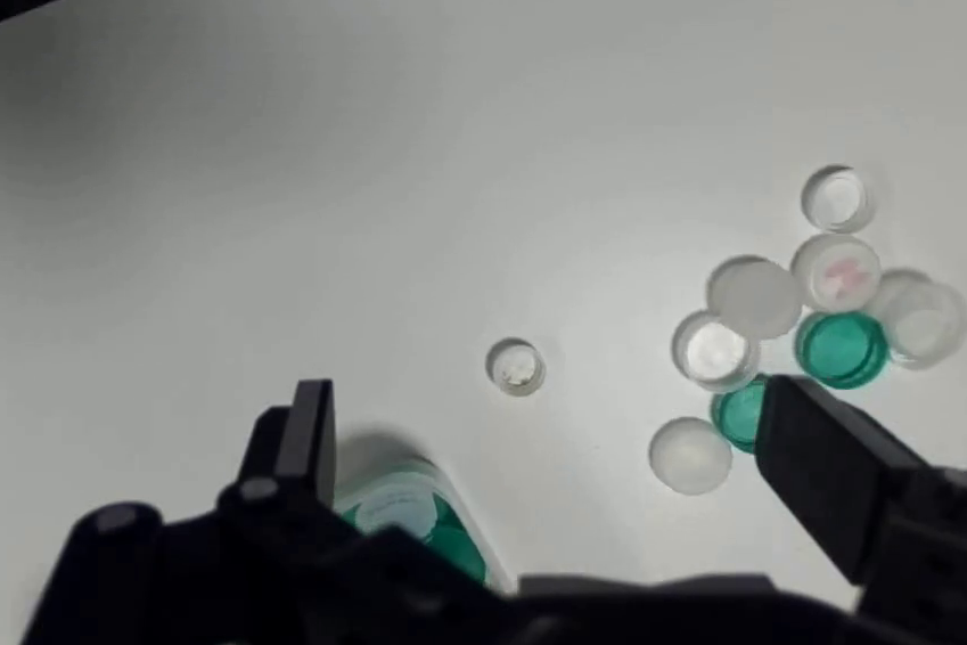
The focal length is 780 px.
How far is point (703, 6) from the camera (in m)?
0.377
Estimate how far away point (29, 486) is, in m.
0.426
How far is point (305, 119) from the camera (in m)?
0.389
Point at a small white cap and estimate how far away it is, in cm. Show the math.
Pixel: (688, 446)
Edge pixels: (661, 428), (719, 485)
Size in pixels = sqrt((719 - 661)^2 + (485 - 428)^2) = 81 px
Real size: about 4.4 cm
Distance = focal length * real size / size in pixels = 780 * 4.4 / 81 = 42.4 cm
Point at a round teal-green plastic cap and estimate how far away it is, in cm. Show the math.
Pixel: (841, 347)
Edge pixels: (795, 350), (887, 350)
Size in pixels = 887 - 795 = 92 px
Real size: about 4.6 cm
Distance = focal length * real size / size in pixels = 780 * 4.6 / 92 = 39.0 cm
